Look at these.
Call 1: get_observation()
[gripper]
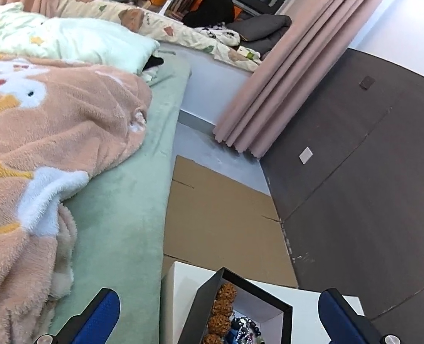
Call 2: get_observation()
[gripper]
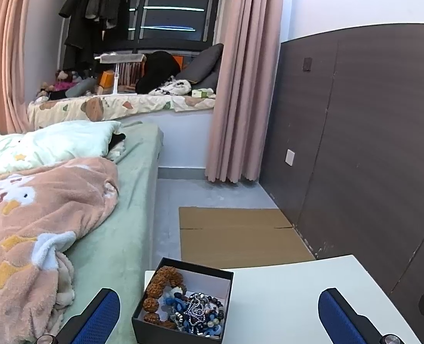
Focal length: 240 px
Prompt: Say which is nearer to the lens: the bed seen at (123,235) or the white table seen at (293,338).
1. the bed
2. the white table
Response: 2

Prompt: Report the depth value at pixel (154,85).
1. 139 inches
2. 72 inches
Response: 2

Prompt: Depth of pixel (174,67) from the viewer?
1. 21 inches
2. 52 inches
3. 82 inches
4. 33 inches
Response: 3

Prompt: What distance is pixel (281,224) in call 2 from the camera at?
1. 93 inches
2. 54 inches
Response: 2

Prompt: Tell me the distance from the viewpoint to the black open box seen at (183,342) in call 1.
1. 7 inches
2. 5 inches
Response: 1

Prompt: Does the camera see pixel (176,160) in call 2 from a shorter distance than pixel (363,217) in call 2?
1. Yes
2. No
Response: 2

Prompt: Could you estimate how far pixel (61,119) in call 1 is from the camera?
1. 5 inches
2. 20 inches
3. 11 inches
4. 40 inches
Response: 3

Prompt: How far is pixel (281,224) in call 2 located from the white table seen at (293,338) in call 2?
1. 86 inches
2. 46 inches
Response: 2

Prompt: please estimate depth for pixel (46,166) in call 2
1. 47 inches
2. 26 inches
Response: 2

